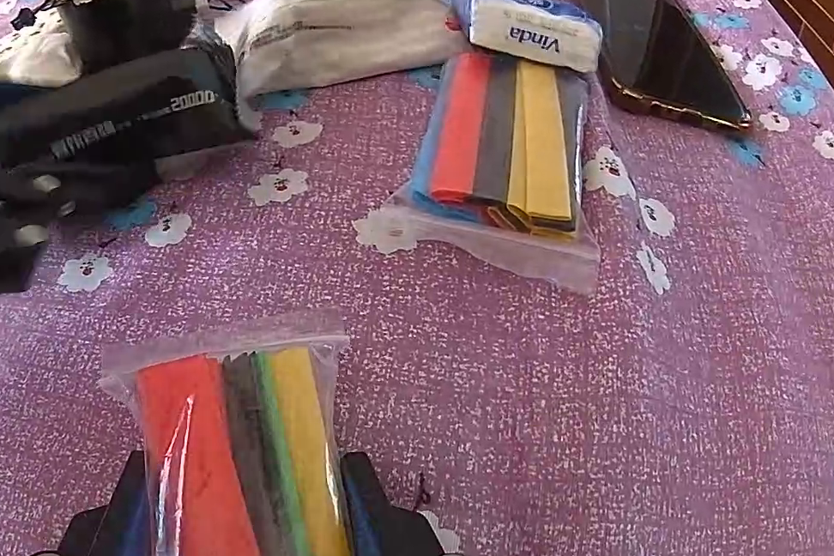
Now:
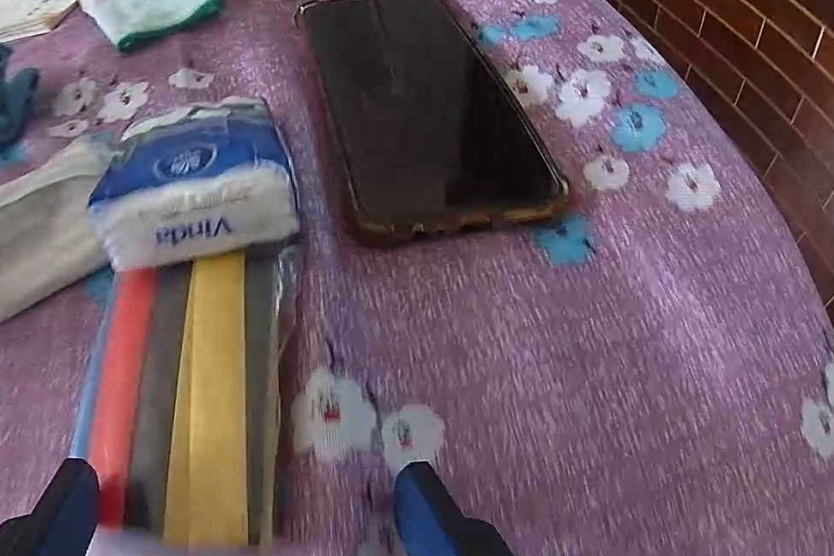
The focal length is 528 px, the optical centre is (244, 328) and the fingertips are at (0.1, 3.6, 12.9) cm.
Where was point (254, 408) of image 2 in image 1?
[570, 151]
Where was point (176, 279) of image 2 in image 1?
[505, 69]
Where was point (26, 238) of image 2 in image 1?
[377, 25]
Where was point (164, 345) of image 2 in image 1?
[499, 103]
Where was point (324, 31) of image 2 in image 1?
out of view
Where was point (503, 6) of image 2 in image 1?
[710, 2]
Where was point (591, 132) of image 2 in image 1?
[765, 95]
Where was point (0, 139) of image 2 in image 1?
out of view
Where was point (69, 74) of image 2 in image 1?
out of view
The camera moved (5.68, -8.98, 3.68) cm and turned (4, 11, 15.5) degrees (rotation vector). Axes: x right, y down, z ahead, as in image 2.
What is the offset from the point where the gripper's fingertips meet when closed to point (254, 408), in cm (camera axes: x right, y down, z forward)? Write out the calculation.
In image 1: (570, 151)
Lens distortion: too large to triangulate
Estimated depth ≈ 12.5 cm
Right of the camera = (x - centre x) × depth / focal length = (254 - 244) × 12.5 / 528 = 0.2 cm
Down from the camera = (y - centre y) × depth / focal length = (408 - 328) × 12.5 / 528 = 1.9 cm
From the fingertips = (right, down, depth) - fingertips = (0.2, 1.9, 12.5) - (0.1, 3.6, 12.9) = (0.1, -1.7, -0.4) cm
Would the fingertips close on that exact spot? maybe
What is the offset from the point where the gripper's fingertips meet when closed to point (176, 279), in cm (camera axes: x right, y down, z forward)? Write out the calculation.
In image 1: (505, 69)
Lens distortion: too large to triangulate
Estimated depth ≈ 14.8 cm
Right of the camera = (x - centre x) × depth / focal length = (176 - 244) × 14.8 / 528 = -1.9 cm
Down from the camera = (y - centre y) × depth / focal length = (279 - 328) × 14.8 / 528 = -1.4 cm
From the fingertips = (right, down, depth) - fingertips = (-1.9, -1.4, 14.8) - (0.1, 3.6, 12.9) = (-2.0, -5.0, 1.9) cm
Would the fingertips close on that exact spot? no
